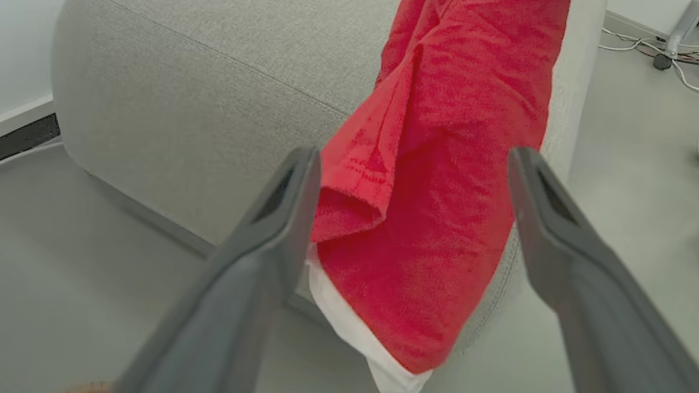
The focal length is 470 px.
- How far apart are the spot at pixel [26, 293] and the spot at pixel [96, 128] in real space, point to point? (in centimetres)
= 18.8
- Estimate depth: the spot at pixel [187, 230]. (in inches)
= 21.5
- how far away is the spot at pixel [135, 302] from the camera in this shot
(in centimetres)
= 53.9
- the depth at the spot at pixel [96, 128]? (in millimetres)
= 490
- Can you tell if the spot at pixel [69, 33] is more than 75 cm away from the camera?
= no
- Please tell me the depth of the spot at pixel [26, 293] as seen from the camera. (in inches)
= 20.6
